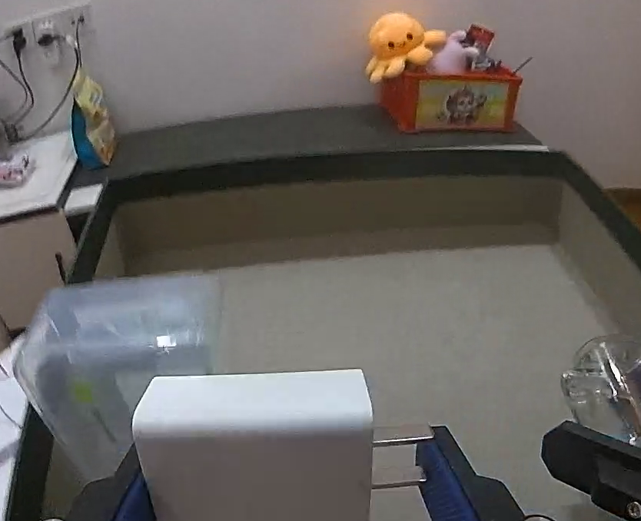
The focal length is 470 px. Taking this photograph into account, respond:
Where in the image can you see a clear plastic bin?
(117, 345)

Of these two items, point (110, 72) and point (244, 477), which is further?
point (110, 72)

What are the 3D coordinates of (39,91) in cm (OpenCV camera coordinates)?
(-71.4, -46.1, 102.0)

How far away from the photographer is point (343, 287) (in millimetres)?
245

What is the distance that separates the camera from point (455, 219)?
26.7 centimetres

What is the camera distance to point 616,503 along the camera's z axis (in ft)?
0.288

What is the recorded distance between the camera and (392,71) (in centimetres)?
102.0

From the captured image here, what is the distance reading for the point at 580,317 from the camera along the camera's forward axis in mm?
228

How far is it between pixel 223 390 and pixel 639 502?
0.334 feet

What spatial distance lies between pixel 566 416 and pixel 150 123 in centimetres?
121.6

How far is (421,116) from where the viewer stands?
1.081 m

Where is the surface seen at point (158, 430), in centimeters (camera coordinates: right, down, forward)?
(-3.2, 3.3, 8.5)

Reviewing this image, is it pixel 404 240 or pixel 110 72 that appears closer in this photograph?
pixel 404 240

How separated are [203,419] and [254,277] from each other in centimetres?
16.4

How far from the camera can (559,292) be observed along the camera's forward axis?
24.4cm

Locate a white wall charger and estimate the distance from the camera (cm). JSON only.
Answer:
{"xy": [255, 456], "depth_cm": 8.8}

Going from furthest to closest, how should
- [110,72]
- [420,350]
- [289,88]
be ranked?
[289,88] → [110,72] → [420,350]

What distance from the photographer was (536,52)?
122.9cm

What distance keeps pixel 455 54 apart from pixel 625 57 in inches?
31.13
